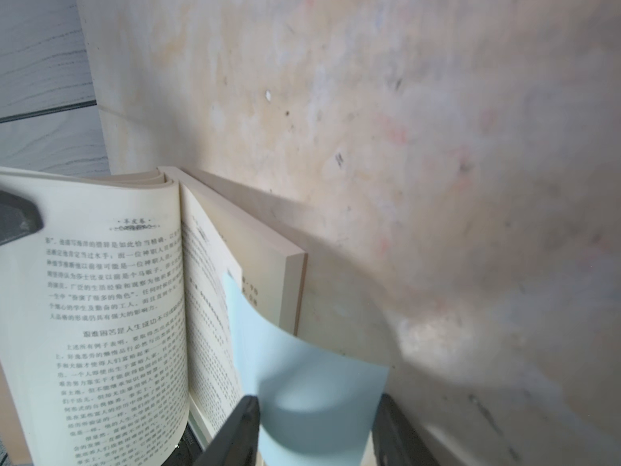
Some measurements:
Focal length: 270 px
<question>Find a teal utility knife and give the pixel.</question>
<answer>not in frame</answer>
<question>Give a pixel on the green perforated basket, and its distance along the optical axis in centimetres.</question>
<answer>not visible</answer>
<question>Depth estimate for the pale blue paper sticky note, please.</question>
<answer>8.3 cm</answer>
